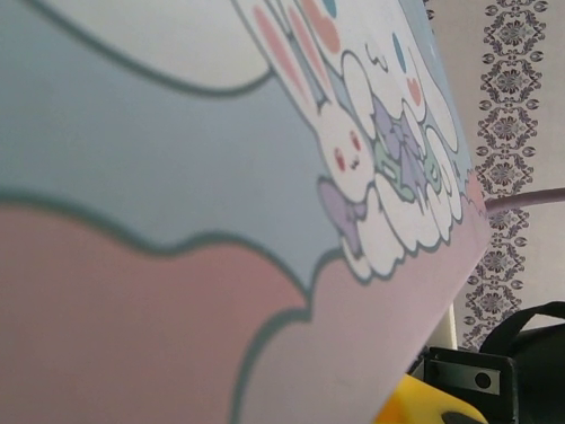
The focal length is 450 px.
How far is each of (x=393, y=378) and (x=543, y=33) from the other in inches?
24.31

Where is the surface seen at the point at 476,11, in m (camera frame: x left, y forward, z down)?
(-0.250, 0.563, -0.258)

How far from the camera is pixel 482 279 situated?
0.616 metres

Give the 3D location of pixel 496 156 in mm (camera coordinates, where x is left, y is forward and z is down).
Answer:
(-283, 584, -74)

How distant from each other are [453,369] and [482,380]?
0.011 meters

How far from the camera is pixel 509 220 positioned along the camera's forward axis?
0.592 meters

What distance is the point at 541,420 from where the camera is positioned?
21.7 centimetres

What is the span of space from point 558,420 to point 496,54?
1.586 feet

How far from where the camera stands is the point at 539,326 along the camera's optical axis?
9.86 inches

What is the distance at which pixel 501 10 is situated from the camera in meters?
0.553

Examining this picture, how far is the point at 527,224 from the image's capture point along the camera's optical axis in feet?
1.923

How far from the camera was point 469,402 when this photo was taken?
0.180 metres

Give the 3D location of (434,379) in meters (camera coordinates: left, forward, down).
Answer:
(-0.064, 0.188, 0.070)

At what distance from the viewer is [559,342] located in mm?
219

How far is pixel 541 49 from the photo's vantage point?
0.546m
